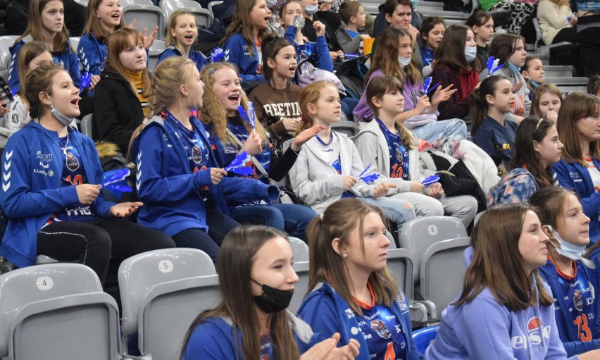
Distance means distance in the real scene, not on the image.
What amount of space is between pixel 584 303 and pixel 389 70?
3.09 m

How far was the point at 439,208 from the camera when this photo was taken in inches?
199

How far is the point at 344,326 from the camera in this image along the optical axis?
107 inches

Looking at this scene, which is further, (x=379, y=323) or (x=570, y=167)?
(x=570, y=167)

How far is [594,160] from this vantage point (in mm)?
5309

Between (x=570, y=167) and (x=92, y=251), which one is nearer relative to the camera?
(x=92, y=251)

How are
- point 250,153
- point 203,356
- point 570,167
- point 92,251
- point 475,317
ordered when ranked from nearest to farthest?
point 203,356 < point 475,317 < point 92,251 < point 250,153 < point 570,167

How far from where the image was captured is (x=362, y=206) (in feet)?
9.73

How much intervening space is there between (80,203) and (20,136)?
1.38 feet

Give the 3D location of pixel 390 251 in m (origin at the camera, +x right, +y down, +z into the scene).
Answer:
(0.43, 0.34, 3.97)

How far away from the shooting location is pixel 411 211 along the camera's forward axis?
4840 mm

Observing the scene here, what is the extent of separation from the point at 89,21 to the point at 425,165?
2477 mm

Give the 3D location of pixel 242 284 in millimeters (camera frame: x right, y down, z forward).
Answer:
(-159, 290, 2324)

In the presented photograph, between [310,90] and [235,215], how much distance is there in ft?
3.22

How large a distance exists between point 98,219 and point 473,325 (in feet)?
6.32

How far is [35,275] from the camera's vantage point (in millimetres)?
3160

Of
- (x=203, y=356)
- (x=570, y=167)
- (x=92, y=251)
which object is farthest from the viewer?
(x=570, y=167)

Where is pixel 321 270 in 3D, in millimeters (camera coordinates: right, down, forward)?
(75, 314, 2916)

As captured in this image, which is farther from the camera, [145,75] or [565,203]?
[145,75]

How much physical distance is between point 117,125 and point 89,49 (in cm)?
104

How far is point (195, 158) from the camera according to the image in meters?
4.20

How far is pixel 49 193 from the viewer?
3703 millimetres

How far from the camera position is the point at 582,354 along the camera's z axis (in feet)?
10.1
